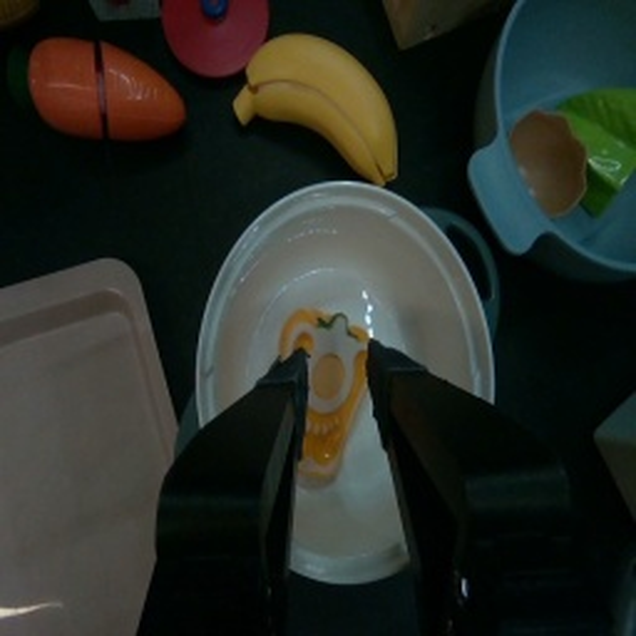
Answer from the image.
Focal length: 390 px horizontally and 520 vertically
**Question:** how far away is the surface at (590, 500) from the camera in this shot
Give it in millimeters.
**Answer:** 219 millimeters from the camera.

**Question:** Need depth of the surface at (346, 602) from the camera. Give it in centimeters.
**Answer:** About 20.1 centimeters.

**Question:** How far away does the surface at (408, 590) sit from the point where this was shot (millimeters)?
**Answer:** Depth: 203 millimeters.

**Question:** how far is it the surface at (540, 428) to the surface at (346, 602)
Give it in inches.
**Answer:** Just about 5.2 inches.

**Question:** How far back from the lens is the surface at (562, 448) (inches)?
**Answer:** 8.8 inches.

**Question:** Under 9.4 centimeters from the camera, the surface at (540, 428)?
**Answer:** no

